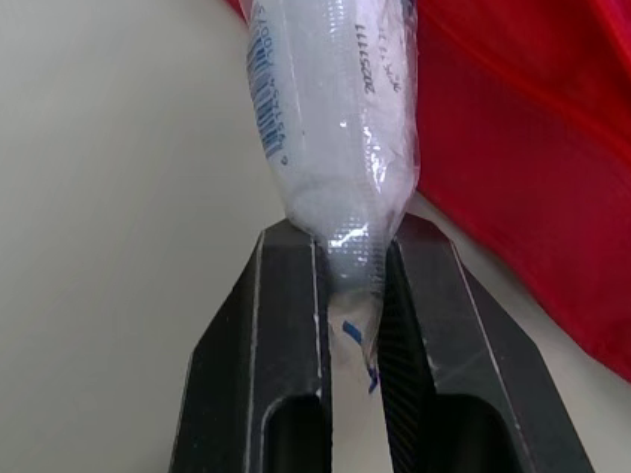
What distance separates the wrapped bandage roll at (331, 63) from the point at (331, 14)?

0.8 cm.

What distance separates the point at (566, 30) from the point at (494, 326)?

8.5 cm.

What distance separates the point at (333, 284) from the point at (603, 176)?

6.9 cm.

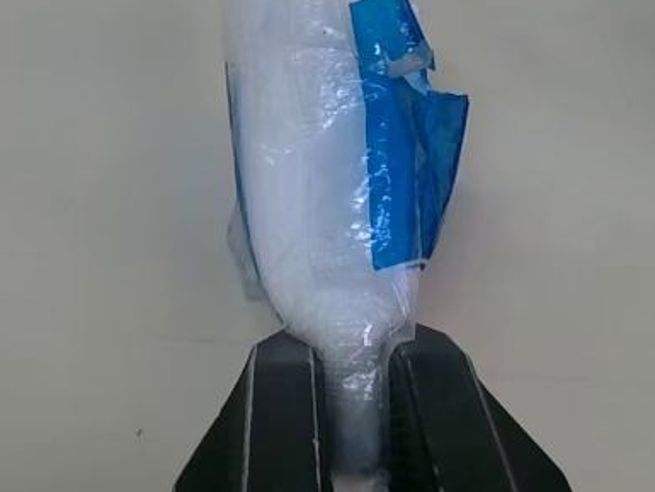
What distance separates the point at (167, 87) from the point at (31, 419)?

6.3 cm.

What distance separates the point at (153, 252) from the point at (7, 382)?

3.2 cm.

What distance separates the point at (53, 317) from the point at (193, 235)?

2.7 cm.

